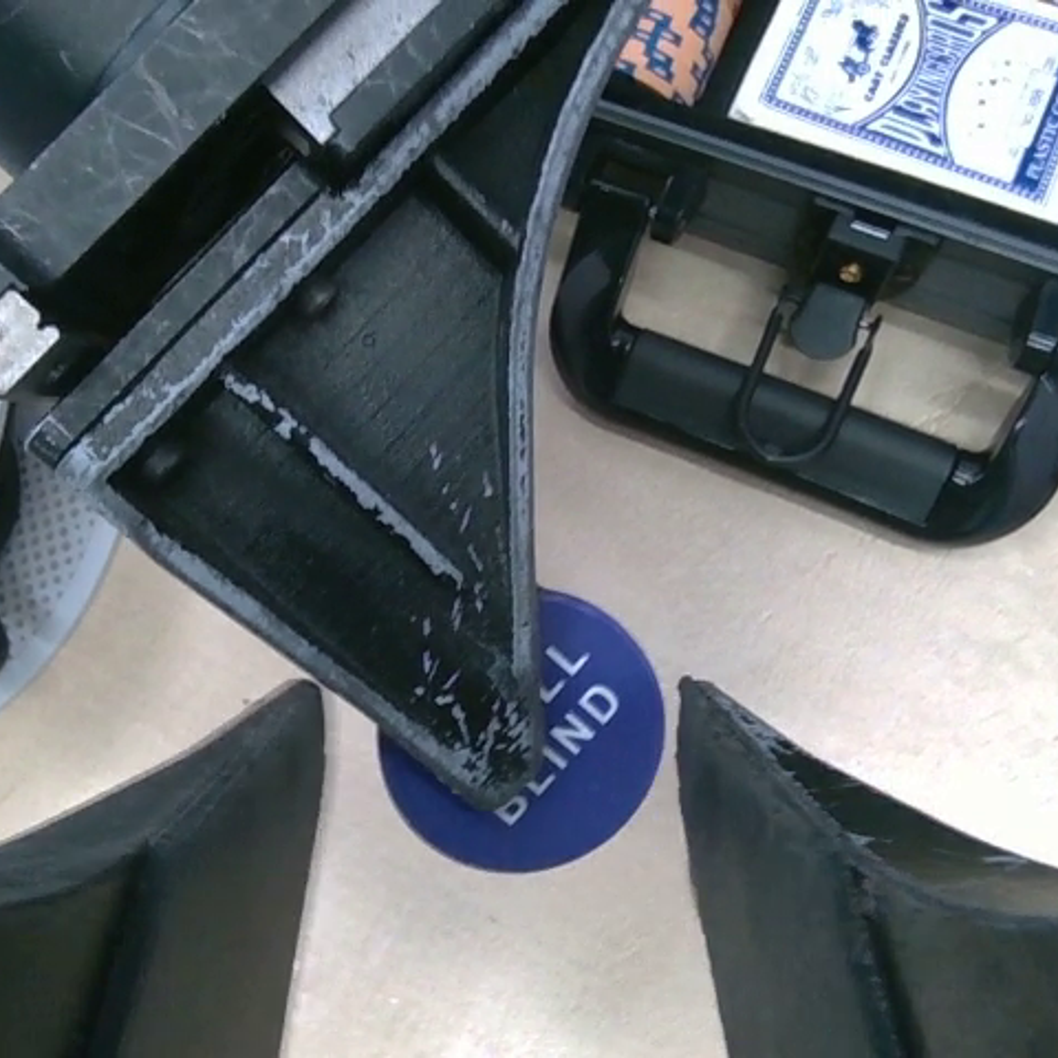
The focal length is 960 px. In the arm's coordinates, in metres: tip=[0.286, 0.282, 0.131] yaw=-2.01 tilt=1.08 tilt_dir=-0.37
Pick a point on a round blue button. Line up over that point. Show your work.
Round blue button: at (563, 816)
Spot straight below the gripper: (501, 711)
Offset right in the image ~ 0.009 m
Offset up in the image ~ -0.016 m
Image right, in the arm's axes = (cos(yaw), sin(yaw)) = (cos(-2.01), sin(-2.01)) = (-0.425, -0.905)
Image up, in the arm's axes = (-sin(yaw), cos(yaw)) = (0.905, -0.425)
Move = offset right * image right + offset up * image up = 0.009 * (-0.425, -0.905) + (-0.016) * (0.905, -0.425) = (-0.018, -0.001) m
Target = tip + move = (0.286, 0.282) + (-0.018, -0.001) = (0.268, 0.281) m
Length of the move = sqrt((-0.018)**2 + (-0.001)**2) = 0.018 m
Lined up already (within 0.02 m)? 0.018 < 0.02, so yes
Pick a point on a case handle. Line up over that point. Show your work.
Case handle: at (946, 494)
Spot straight below the gripper: (501, 711)
Offset right in the image ~ 0.100 m
Offset up in the image ~ 0.060 m
Image right, in the arm's axes = (cos(yaw), sin(yaw)) = (cos(-2.01), sin(-2.01)) = (-0.425, -0.905)
Image up, in the arm's axes = (-sin(yaw), cos(yaw)) = (0.905, -0.425)
Move = offset right * image right + offset up * image up = 0.100 * (-0.425, -0.905) + 0.060 * (0.905, -0.425) = (0.012, -0.116) m
Target = tip + move = (0.286, 0.282) + (0.012, -0.116) = (0.298, 0.166) m
Length of the move = sqrt(0.012**2 + (-0.116)**2) = 0.117 m
Lined up already (within 0.02 m)? 0.117 >= 0.02, so no
